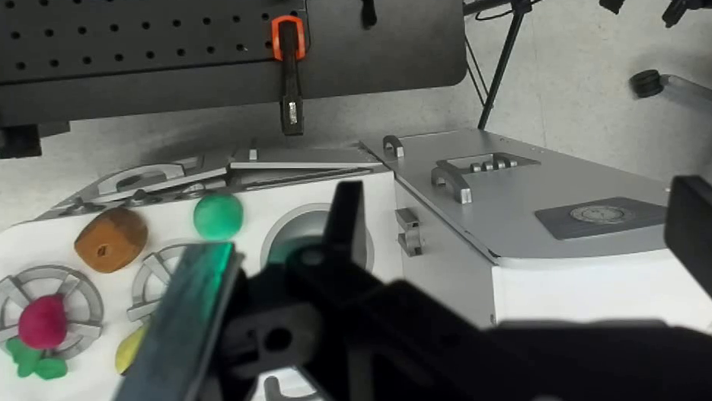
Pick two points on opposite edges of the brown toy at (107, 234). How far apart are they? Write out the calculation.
Physical size ≈ 6.9 cm
Edges: (93, 219), (132, 260)
Apparent size = √((132 − 93)² + (260 − 219)²) = 57 px
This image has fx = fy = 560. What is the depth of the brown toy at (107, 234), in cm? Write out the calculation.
Depth = focal length × physical size / apparent size = 560 × 6.9 / 57 = 67.8 cm
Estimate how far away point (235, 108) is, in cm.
118.4
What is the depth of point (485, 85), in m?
1.251
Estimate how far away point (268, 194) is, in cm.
79.2
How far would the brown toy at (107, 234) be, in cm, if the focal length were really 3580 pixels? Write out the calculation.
Depth = focal length × physical size / apparent size = 3580 × 6.9 / 57 = 433.4 cm
